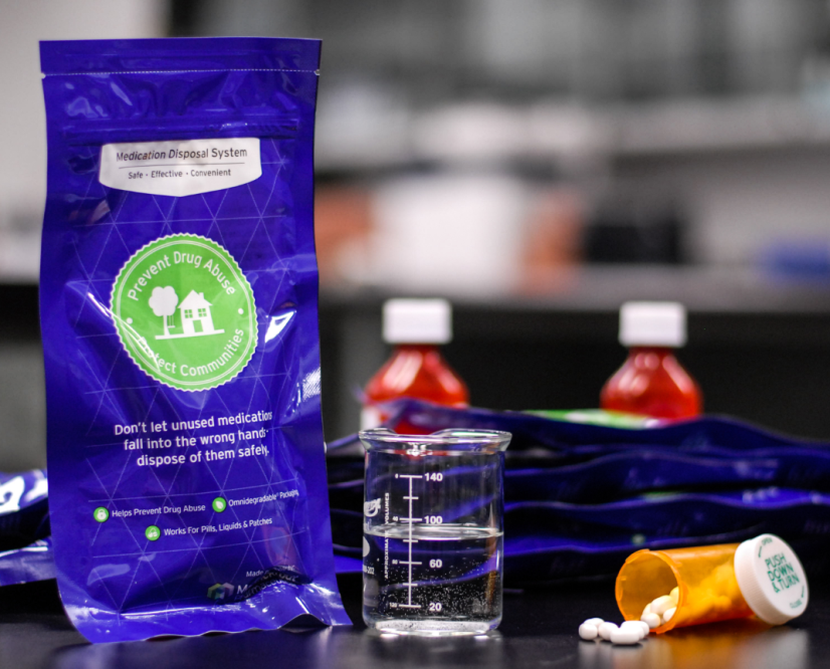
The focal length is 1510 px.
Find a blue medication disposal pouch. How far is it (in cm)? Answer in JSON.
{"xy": [186, 335], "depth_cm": 59.9}
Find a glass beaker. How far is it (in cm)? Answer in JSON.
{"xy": [434, 530], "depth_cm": 58.1}
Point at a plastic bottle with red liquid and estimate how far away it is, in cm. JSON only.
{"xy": [414, 360], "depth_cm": 85.3}
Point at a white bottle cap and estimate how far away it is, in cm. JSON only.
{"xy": [771, 579], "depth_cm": 60.5}
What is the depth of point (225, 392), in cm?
60.1
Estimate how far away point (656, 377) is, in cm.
86.2
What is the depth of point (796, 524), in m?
0.69
